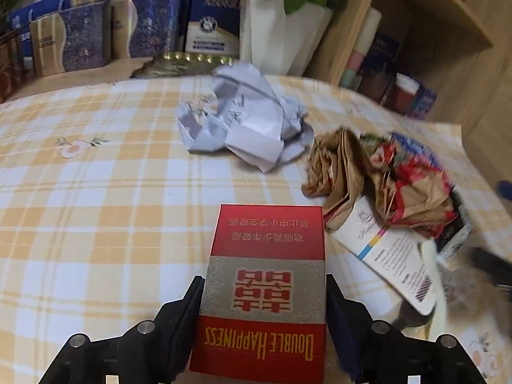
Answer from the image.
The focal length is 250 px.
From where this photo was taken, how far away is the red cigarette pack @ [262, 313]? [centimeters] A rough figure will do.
10

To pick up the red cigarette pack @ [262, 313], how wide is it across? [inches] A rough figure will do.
2

